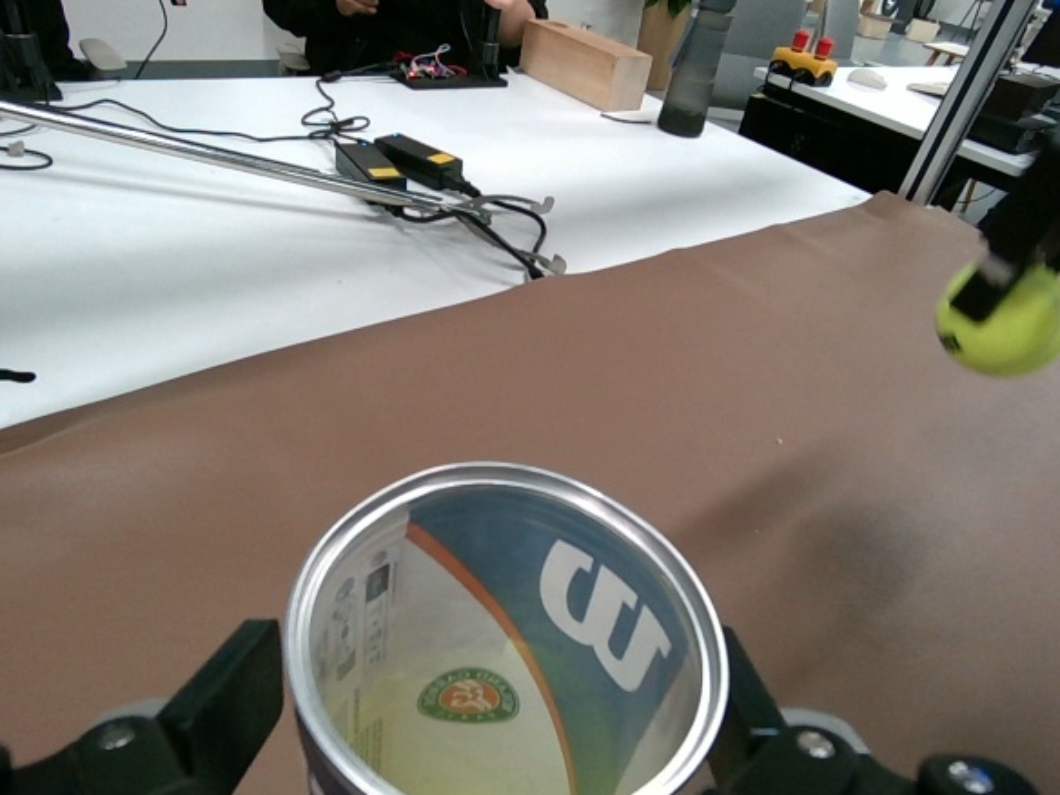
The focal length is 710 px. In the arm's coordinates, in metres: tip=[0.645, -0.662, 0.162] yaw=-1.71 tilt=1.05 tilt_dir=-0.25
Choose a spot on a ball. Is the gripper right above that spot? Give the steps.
Ball: pixel (1006, 316)
Where the gripper would land: (477, 720)
Gap right in the picture: about 0.255 m
Gap up in the picture: about 0.217 m
Picture right, in the arm's axes = (cos(yaw), sin(yaw)) = (cos(-1.71), sin(-1.71)) = (-0.139, -0.990)
Picture up, in the arm's axes = (-sin(yaw), cos(yaw)) = (0.990, -0.139)
Move = gap right * picture right + gap up * picture up = 0.255 * (-0.139, -0.990) + 0.217 * (0.990, -0.139) = (0.179, -0.283) m
Target = tip + move = (0.645, -0.662) + (0.179, -0.283) = (0.824, -0.945) m
Length of the move = sqrt(0.179^2 + (-0.283)^2) = 0.335 m
Lined up (within 0.02 m)? 0.335 >= 0.02, so no
